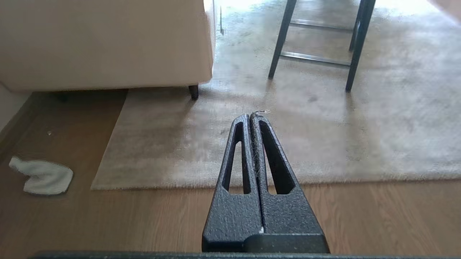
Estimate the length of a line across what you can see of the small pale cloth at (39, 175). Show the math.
Physical span: about 12.1 cm
Endpoints: (37, 194), (42, 160)
Apparent span = sqrt((42 - 37)^2 + (194 - 160)^2) = 34 px
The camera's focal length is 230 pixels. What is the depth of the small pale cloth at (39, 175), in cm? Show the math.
Distance = focal length * physical span / apparent span = 230 * 12.1 / 34 = 81.9 cm
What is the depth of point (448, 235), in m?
0.701
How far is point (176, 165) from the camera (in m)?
0.873
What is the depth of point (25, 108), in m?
1.029
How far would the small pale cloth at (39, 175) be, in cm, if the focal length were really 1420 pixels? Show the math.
Distance = focal length * physical span / apparent span = 1420 * 12.1 / 34 = 505.4 cm
